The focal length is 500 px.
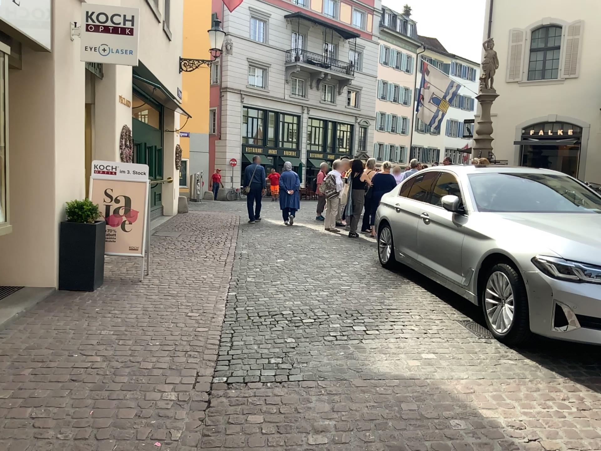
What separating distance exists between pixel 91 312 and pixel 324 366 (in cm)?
221

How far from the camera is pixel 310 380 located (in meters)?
3.17

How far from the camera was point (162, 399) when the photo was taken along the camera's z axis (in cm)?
288

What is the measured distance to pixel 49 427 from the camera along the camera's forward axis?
2506 mm

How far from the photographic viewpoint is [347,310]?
4.68m

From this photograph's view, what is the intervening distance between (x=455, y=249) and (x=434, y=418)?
2.33 metres

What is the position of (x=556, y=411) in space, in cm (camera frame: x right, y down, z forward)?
(146, 104, 280)

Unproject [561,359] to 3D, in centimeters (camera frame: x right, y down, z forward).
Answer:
(184, 93, 346)

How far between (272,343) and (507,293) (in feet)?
6.04

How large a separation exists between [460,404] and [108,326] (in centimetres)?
272

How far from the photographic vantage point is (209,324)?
167 inches

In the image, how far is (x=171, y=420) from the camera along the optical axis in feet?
8.71

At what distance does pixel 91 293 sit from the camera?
16.3 feet

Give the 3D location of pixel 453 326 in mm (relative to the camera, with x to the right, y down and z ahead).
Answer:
(1348, 862, 4273)

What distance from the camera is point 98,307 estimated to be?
4.51 m

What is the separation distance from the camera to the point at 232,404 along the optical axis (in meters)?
2.85
